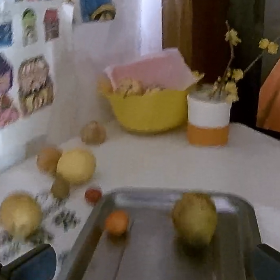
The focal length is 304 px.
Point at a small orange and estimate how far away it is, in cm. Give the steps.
Position in the image: (116, 221)
Opposite edges: (113, 237), (119, 209)
Size in the image = sqrt((119 - 113)^2 + (237 - 209)^2) = 29 px
True size ≈ 3.4 cm
Distance = focal length * true size / size in the image = 304 * 3.4 / 29 = 35.6 cm
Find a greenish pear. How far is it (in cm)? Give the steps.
Position in the image: (194, 224)
Opposite edges: (194, 192), (194, 248)
Size in the image = 248 - 192 = 56 px
True size ≈ 6.3 cm
Distance = focal length * true size / size in the image = 304 * 6.3 / 56 = 34.2 cm
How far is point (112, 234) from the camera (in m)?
0.358
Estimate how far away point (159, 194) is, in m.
0.411
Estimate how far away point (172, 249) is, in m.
0.334
